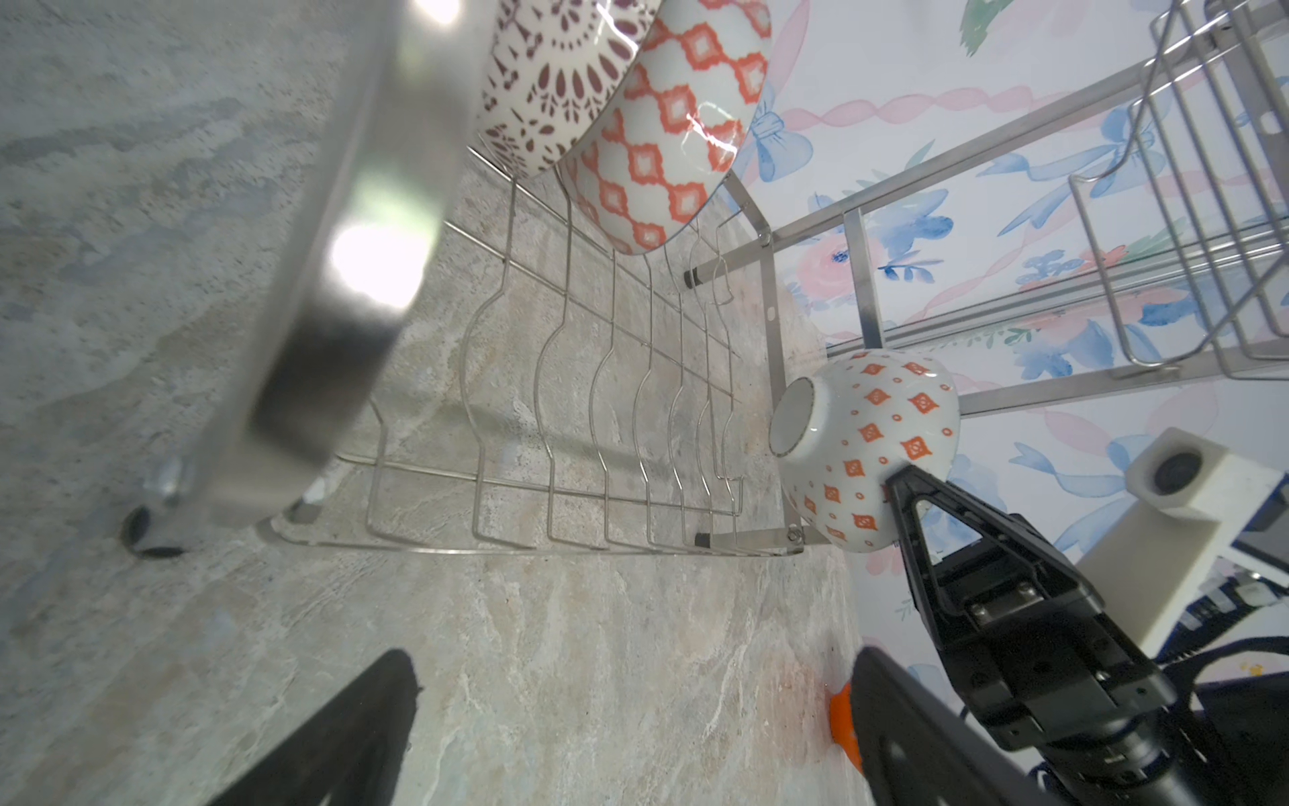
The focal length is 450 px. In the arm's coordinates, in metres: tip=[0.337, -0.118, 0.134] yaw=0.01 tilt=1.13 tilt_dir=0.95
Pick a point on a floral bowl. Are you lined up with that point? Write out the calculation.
Floral bowl: pixel (866, 418)
Spot straight below the gripper: (367, 641)
Error right in the image ≈ 0.163 m
Error up in the image ≈ 0.091 m
Image right, in the arm's axes = (cos(yaw), sin(yaw)) = (cos(0.01), sin(0.01)) = (1.000, 0.010)
Image up, in the arm's axes = (-sin(yaw), cos(yaw)) = (-0.010, 1.000)
Move = error right × image right + error up × image up = 0.163 × (1.000, 0.010) + 0.091 × (-0.010, 1.000) = (0.162, 0.093) m
Target = tip + move = (0.337, -0.118) + (0.162, 0.093) = (0.499, -0.025) m
Length of the move = √(0.162² + 0.093²) = 0.187 m
Lined up (within 0.02 m)? 0.187 ≥ 0.02, so no
